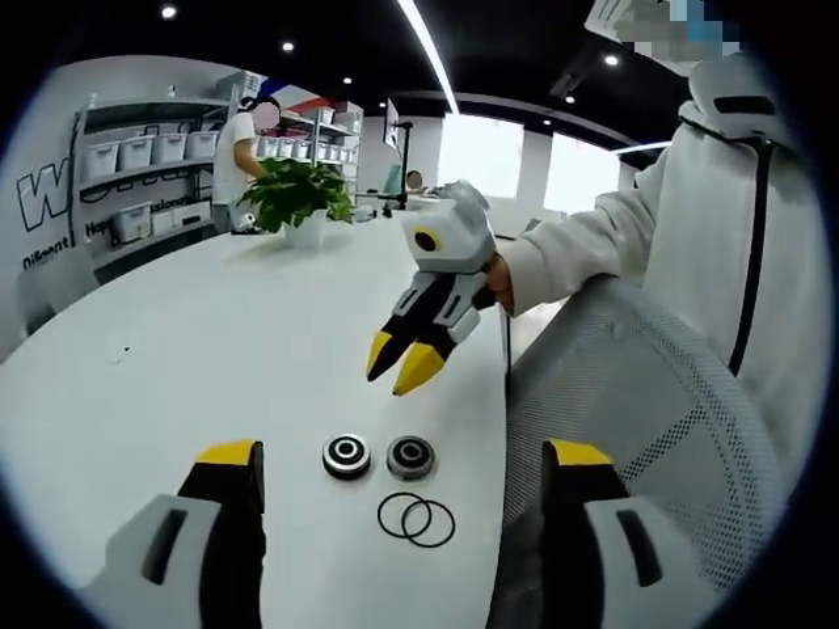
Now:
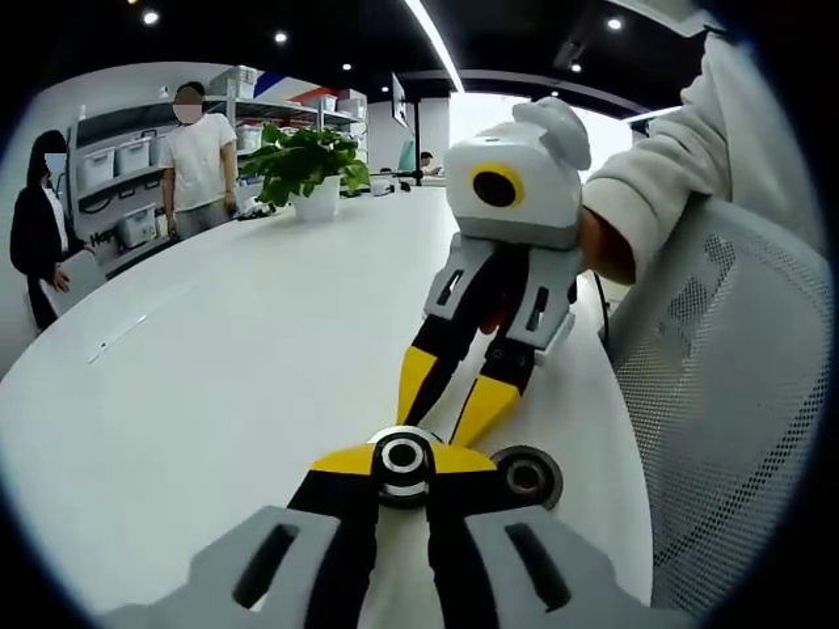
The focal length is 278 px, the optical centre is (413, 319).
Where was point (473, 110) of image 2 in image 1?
[467, 132]
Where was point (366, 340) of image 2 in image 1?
[335, 365]
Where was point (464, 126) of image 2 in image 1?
[455, 149]
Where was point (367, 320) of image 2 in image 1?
[337, 350]
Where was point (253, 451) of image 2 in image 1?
[263, 429]
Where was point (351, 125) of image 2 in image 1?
[346, 138]
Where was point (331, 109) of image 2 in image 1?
[327, 121]
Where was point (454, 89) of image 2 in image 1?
[449, 110]
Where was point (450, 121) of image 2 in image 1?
[442, 142]
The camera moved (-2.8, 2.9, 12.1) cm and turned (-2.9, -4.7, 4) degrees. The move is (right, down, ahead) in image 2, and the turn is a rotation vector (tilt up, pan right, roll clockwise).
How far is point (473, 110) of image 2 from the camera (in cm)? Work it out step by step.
In image 1: (467, 132)
Lens distortion: too large to triangulate
Estimated depth ≈ 410.9 cm
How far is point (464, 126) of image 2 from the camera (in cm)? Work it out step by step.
In image 1: (455, 149)
Lens distortion: too large to triangulate
Estimated depth ≈ 431.1 cm
